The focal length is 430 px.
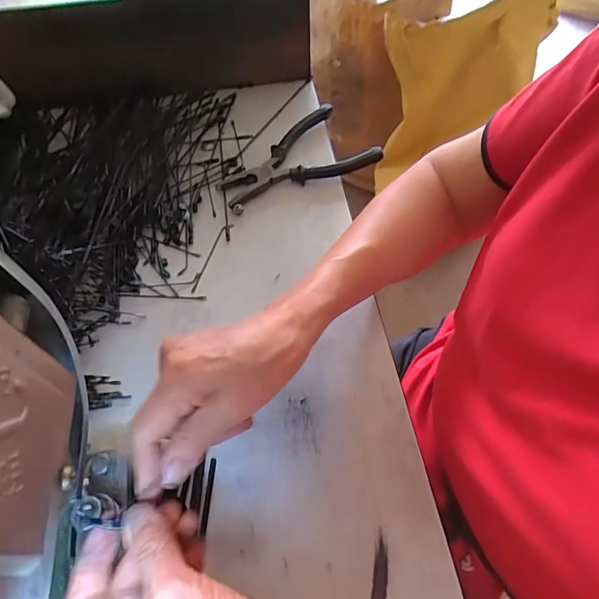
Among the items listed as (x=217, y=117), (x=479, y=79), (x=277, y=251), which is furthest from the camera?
(x=479, y=79)

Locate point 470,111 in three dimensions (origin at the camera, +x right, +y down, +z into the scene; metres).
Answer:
(0.419, -0.463, 1.064)

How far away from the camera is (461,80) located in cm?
95.9

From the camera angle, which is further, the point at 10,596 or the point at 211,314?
the point at 211,314

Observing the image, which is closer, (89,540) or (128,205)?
(89,540)

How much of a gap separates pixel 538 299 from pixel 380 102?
121.8cm

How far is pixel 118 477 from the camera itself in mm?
283

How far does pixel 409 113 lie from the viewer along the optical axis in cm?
105.8

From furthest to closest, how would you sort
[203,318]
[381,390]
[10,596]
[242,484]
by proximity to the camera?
1. [203,318]
2. [381,390]
3. [242,484]
4. [10,596]

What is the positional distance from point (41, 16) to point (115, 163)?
7.62 inches

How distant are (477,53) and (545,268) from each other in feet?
2.80

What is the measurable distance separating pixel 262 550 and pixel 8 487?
7.81 inches

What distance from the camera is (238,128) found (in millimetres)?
530

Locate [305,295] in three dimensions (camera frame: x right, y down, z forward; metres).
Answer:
(0.004, -0.003, 0.284)

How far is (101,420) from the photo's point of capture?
1.114ft

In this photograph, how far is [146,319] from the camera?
15.28 inches

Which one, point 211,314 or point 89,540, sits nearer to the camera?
point 89,540

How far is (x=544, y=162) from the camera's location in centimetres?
26.2

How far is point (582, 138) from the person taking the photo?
0.24 metres

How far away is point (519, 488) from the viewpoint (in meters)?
0.25

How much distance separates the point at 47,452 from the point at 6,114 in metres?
0.49

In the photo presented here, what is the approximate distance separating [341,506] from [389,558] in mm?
44

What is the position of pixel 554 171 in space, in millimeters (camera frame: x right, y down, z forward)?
(151, -76, 257)
